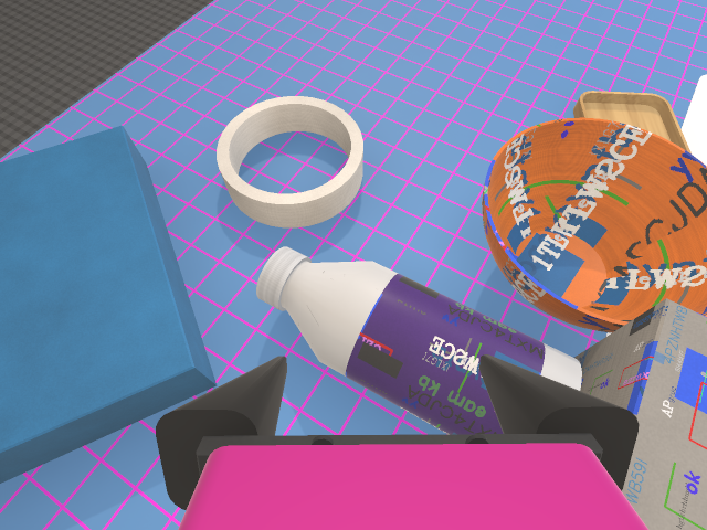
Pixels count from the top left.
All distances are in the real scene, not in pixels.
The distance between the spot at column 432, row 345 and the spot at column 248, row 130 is 194 mm.
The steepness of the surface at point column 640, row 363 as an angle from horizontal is 90 degrees.
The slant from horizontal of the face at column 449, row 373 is 27 degrees.
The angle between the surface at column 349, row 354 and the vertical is 34 degrees.
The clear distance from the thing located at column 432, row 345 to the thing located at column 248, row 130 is 33 mm.
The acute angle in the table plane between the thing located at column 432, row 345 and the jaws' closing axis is 30 degrees.
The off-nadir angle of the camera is 29 degrees.
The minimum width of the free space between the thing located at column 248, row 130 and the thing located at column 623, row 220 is 78 mm.
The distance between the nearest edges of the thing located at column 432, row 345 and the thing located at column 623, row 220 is 14 mm.
